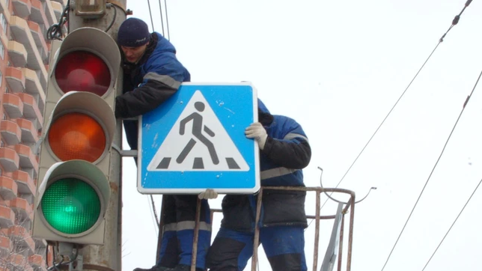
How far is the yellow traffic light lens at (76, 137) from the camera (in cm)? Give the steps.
Opposite edges: (46, 137), (106, 137)
Real span ~ 26.4 cm
Span in pixels = 106 - 46 = 60 px
Focal length ~ 820 px
Depth = focal length * real span / span in pixels = 820 * 26.4 / 60 = 360.8 cm
